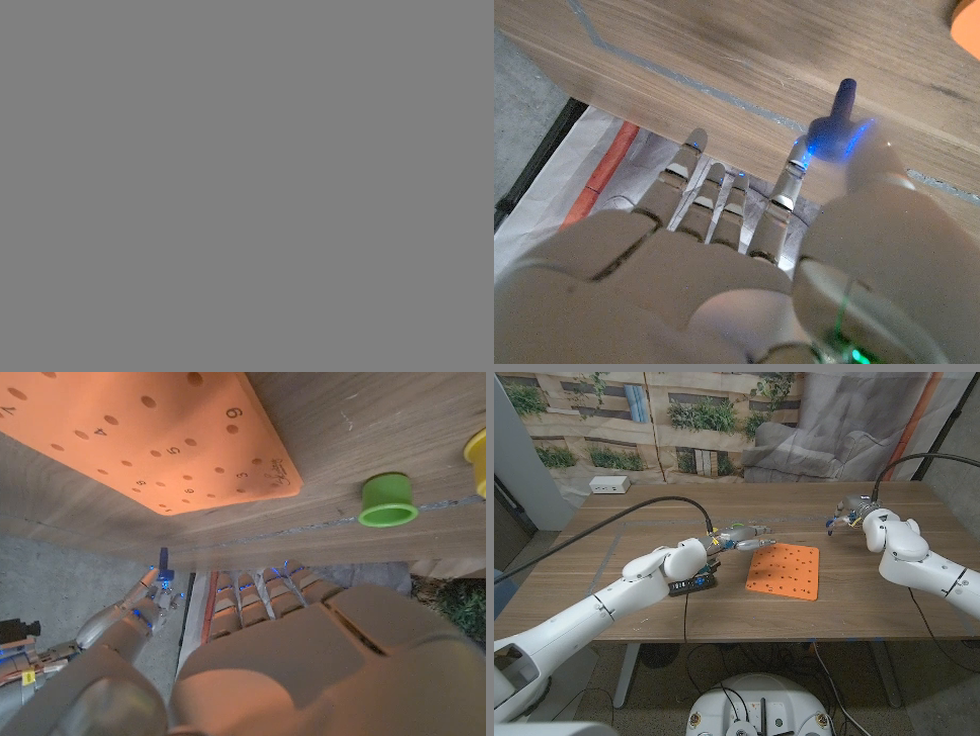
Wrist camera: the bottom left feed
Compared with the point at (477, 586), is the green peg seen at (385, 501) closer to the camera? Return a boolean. True
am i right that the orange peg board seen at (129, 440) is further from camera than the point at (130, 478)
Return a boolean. False
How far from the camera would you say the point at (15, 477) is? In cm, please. 30.1 cm
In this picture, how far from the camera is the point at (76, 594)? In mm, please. 726 mm
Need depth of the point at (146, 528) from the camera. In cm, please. 44.0 cm
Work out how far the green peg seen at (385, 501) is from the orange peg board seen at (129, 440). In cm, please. 21.9 cm
